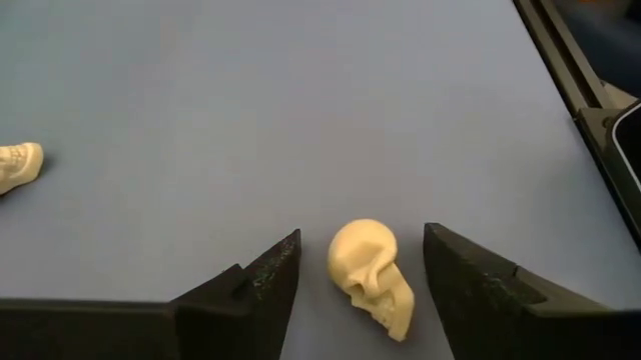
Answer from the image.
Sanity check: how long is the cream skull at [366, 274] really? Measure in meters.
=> 0.031 meters, roughly.
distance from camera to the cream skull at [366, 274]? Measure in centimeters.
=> Estimated at 9.1 centimeters.
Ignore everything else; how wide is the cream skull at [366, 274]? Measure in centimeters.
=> It's about 1.7 centimeters across.
